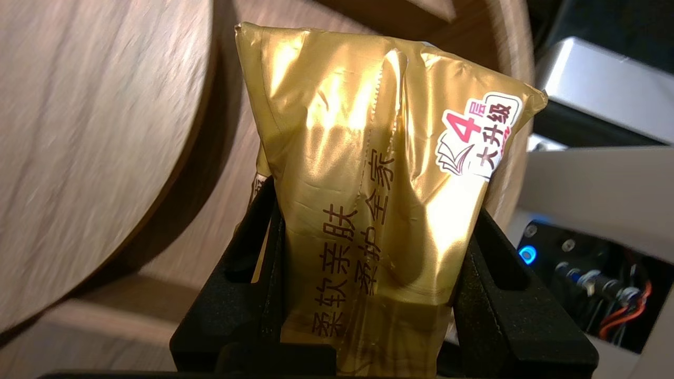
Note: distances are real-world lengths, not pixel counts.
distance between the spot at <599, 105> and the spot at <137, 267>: 40.7 cm
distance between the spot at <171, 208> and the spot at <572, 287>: 37.1 cm
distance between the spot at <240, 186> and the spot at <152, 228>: 7.7 cm
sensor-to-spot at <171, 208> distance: 27.1 cm
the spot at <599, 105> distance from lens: 29.0 cm
